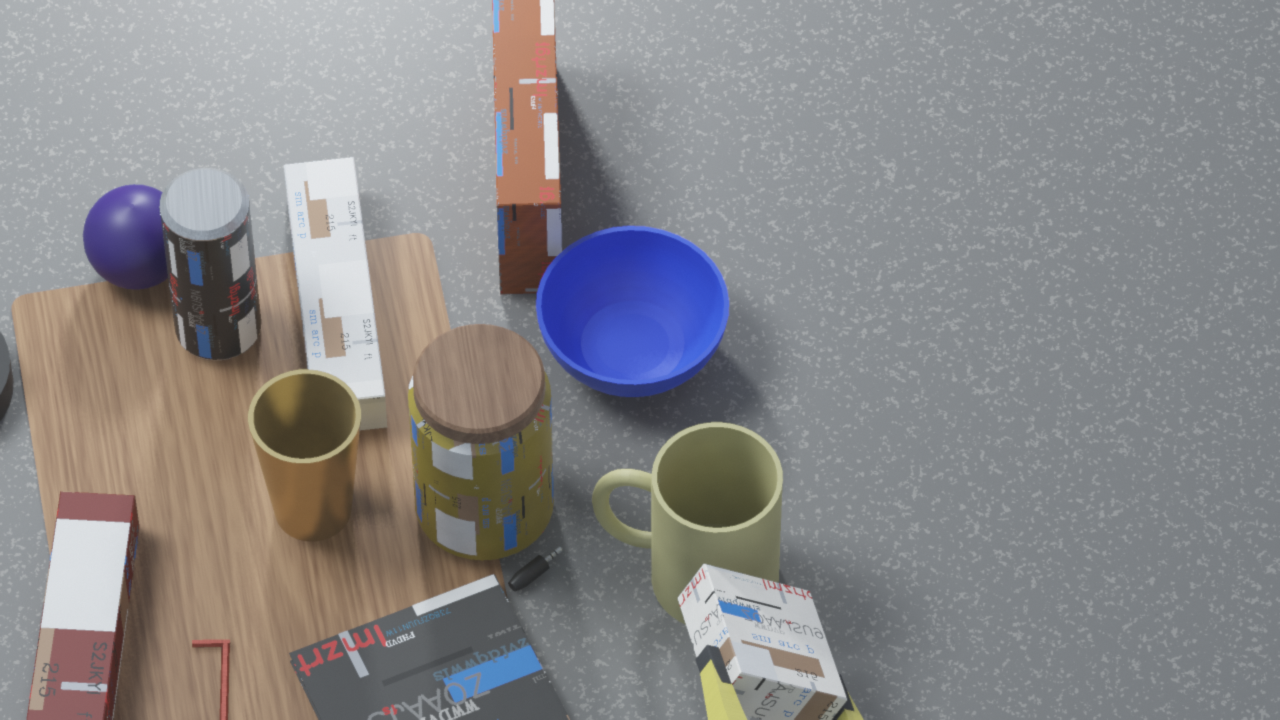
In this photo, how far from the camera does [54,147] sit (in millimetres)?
3412

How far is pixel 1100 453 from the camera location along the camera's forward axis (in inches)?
129.25

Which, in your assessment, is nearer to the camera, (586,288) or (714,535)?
(714,535)

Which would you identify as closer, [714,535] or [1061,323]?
[714,535]

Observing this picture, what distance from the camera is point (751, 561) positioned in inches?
124.39

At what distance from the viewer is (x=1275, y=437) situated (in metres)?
3.290

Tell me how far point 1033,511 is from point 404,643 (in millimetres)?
387

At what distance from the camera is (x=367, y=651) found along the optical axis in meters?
3.191

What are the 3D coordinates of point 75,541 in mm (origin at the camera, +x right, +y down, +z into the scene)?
(-332, 107, 3203)

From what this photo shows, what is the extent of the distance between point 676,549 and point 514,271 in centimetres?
25.9

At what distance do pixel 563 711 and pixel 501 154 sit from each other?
353 mm

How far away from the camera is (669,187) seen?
3.395 m

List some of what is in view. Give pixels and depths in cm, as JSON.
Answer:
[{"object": "box", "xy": [526, 142], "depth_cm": 329.7}, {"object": "can", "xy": [211, 263], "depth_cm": 323.0}]

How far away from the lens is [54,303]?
334.3 centimetres

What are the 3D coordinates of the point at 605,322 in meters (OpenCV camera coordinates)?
(-0.021, -0.023, 3.332)

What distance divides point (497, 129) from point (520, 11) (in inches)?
3.60

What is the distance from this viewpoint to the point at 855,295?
10.986ft
